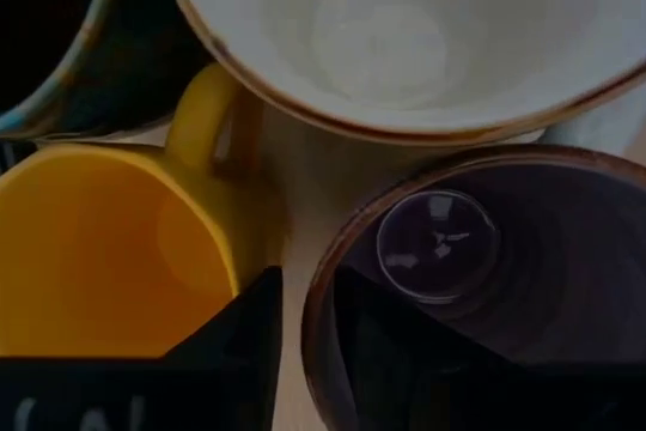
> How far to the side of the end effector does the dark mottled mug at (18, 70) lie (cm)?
9.5 cm left or so.
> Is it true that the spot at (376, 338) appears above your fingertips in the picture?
No.
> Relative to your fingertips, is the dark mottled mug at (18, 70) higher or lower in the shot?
In the shot, the dark mottled mug at (18, 70) appears higher than the fingertips.
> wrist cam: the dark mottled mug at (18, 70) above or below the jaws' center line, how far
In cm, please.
Approximately 5.8 cm up.
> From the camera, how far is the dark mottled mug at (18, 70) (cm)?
I'd say 12.4 cm.
